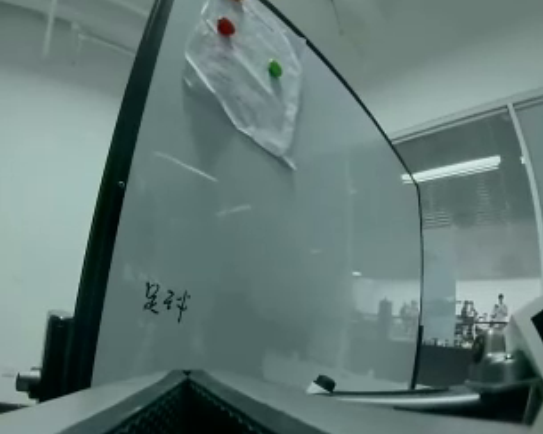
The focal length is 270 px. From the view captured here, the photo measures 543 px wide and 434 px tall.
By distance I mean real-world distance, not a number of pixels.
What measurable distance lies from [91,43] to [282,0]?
5.983 feet

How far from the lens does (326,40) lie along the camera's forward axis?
2.582 m

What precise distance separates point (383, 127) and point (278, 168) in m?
2.162

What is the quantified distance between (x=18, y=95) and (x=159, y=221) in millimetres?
2386

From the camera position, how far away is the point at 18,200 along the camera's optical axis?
1340 mm

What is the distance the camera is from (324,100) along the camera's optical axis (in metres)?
0.543

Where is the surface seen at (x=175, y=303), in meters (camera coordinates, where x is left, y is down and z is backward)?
(0.085, 0.079, -0.224)

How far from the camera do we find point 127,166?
8.06 inches

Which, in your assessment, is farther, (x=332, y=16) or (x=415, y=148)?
(x=332, y=16)

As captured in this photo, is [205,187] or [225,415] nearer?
[225,415]

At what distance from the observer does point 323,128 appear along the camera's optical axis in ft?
1.669

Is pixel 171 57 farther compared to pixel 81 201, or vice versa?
pixel 81 201

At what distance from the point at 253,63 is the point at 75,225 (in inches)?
76.06

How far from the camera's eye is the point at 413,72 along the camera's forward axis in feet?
7.070

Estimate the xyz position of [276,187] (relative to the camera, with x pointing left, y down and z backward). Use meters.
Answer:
(-0.008, -0.039, -0.366)

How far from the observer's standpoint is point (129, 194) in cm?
20.3

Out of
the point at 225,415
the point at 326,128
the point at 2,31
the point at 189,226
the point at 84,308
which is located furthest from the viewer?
the point at 2,31

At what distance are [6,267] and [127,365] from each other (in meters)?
1.944

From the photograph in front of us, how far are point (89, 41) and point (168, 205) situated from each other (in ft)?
9.427

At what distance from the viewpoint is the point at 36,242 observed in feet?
4.588

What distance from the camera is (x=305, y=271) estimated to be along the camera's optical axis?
39.8 centimetres

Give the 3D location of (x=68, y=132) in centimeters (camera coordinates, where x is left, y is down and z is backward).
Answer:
(157.4, -73.5, -170.2)

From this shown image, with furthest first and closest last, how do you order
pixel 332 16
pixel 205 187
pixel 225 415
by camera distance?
pixel 332 16 > pixel 205 187 > pixel 225 415
